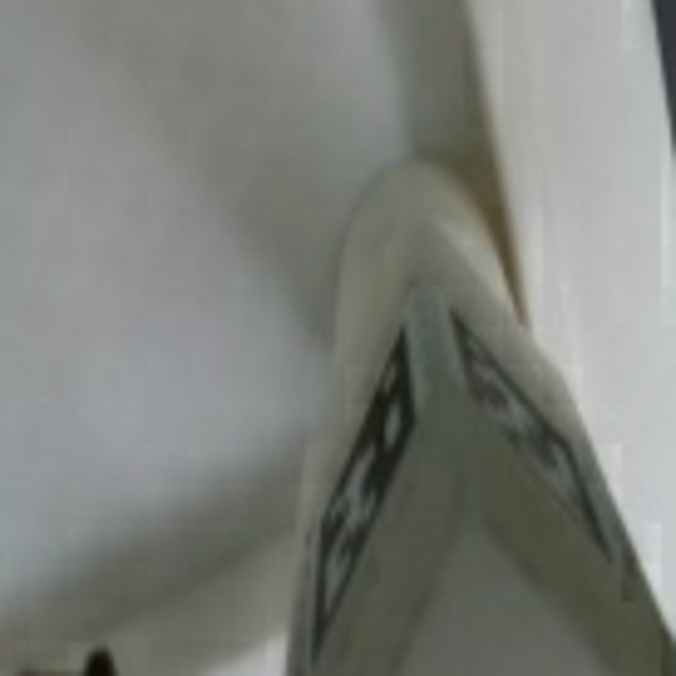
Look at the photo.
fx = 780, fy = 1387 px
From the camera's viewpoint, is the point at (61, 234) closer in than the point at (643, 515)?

nope

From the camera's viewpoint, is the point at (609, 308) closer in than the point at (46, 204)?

yep

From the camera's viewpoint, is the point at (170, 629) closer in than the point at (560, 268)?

nope

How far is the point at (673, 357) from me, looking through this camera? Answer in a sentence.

Its depth is about 13.1 cm.

